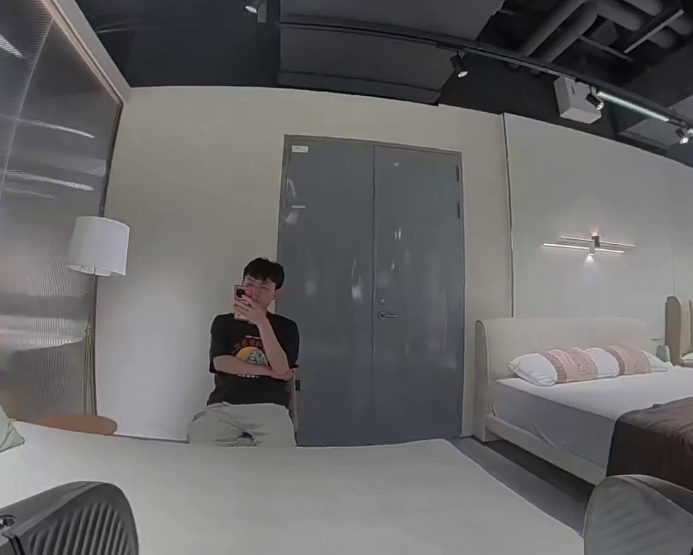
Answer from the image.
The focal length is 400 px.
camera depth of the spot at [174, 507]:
76.4 centimetres
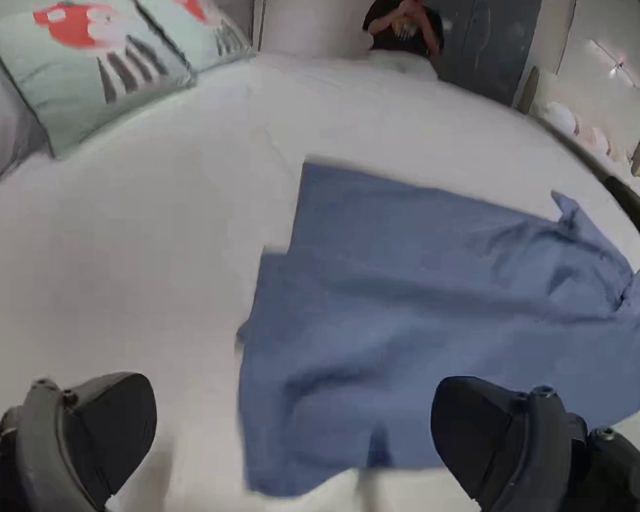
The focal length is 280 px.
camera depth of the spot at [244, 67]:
75.9 centimetres
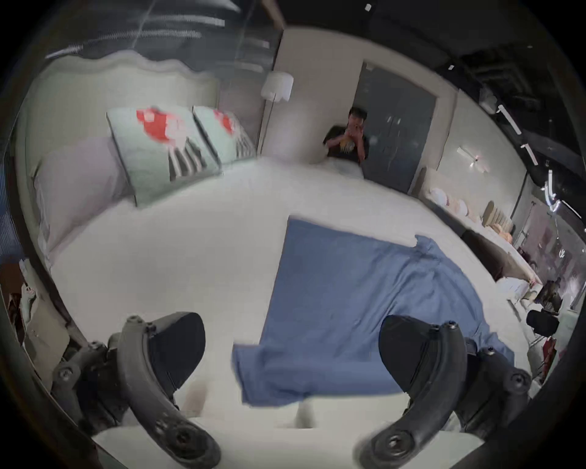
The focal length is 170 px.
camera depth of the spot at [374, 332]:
23.2 centimetres
